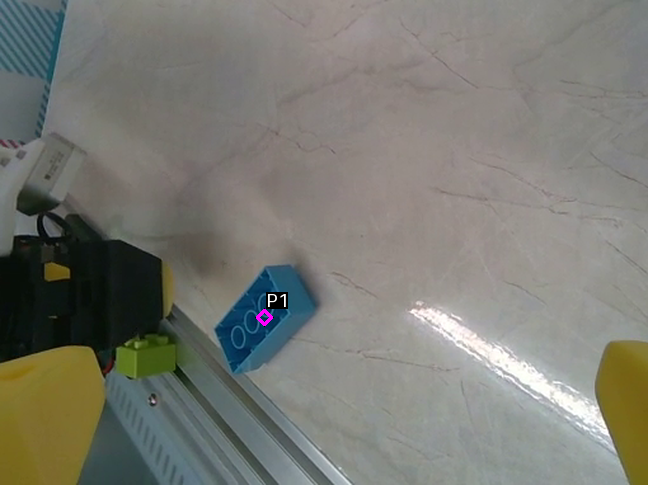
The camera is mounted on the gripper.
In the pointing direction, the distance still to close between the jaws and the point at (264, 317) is 15 cm.
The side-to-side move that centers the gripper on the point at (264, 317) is 4 cm to the left.
